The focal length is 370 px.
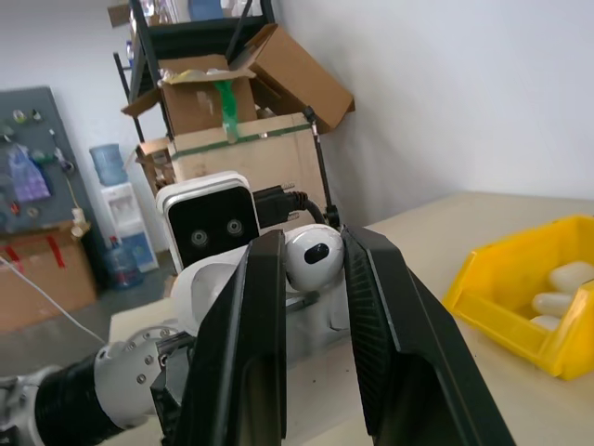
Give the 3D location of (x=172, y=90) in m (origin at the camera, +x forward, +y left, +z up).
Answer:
(0.942, 0.310, 0.341)

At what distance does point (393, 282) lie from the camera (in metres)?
0.069

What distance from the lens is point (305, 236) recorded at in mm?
95

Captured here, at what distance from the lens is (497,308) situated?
1.050 ft

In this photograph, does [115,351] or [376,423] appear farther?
[115,351]

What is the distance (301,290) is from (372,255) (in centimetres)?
2.8

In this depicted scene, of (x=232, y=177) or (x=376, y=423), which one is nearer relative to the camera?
(x=376, y=423)

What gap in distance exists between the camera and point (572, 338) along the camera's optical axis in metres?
0.268

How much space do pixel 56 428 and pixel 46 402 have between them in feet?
0.054

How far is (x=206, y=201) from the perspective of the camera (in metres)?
0.178

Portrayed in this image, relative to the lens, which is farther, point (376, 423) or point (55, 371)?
point (55, 371)

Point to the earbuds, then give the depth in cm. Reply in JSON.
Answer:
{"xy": [314, 257], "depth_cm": 9.4}

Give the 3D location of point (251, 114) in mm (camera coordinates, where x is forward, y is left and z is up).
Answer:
(1027, 113, 303)

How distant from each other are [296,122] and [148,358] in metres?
0.932

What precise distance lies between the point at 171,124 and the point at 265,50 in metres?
0.338

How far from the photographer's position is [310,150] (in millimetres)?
1104

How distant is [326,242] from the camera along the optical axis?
0.095 m

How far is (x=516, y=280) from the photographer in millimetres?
399
